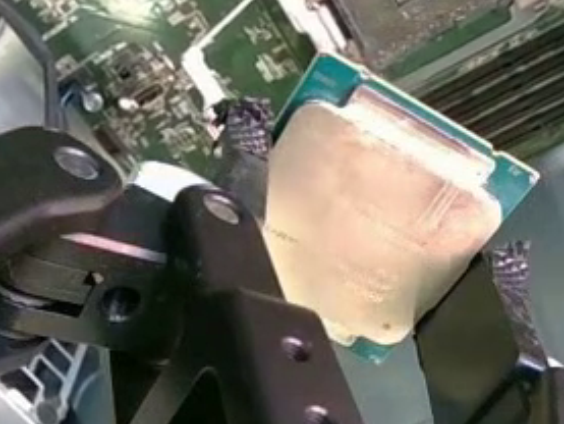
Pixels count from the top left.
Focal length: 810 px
The scene depth at point (414, 47) is 31.6 centimetres.
The depth of point (222, 251) is 10.1 centimetres.
The camera is separated from point (196, 119) by 33.9 centimetres.
Point (324, 180) is at a depth of 14.1 centimetres.
The difference in camera distance, point (78, 406) minus point (277, 170), is 24.2 centimetres.
